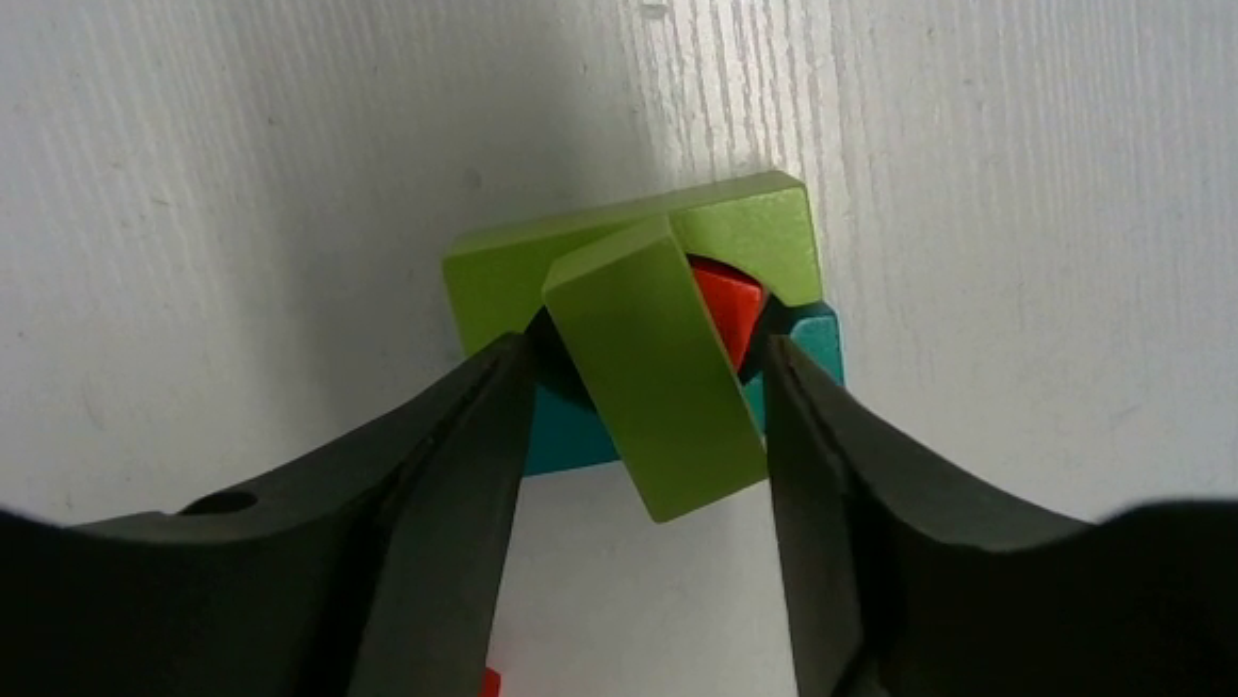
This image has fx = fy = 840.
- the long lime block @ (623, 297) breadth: 25 mm.
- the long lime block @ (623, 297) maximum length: 53 mm.
